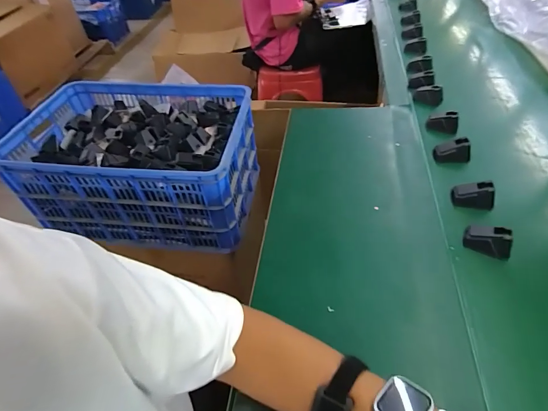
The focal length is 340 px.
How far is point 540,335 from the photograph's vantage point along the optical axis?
0.545m

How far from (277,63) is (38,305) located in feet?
5.079

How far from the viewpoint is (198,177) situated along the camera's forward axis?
0.765 metres

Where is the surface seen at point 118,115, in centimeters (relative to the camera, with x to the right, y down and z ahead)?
(-47.2, -27.3, 106.0)

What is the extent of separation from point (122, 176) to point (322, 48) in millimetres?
1157

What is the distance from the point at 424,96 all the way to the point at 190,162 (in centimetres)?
61.1

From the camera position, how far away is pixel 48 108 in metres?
1.047

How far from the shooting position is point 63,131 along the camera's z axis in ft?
3.446

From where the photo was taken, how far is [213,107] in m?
1.030

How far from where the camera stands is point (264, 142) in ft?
4.172

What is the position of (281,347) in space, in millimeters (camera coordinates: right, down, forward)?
(9, 150, 362)

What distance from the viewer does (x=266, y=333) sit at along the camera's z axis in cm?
37.7

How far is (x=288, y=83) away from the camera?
162.0cm

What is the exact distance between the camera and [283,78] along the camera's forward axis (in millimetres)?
1615

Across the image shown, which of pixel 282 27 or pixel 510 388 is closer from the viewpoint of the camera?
pixel 510 388

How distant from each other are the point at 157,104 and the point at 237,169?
1.256ft

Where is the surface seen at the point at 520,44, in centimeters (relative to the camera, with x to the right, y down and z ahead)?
(79.6, -51.8, 106.5)

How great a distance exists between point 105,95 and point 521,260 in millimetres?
1229

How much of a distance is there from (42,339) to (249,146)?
3.008 ft

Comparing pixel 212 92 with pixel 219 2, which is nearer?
pixel 212 92

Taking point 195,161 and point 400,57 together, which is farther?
point 400,57

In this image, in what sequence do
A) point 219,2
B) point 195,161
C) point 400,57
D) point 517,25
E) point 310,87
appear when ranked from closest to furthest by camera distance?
1. point 195,161
2. point 400,57
3. point 517,25
4. point 310,87
5. point 219,2

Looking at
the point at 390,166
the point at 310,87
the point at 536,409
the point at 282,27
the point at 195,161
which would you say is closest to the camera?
the point at 536,409
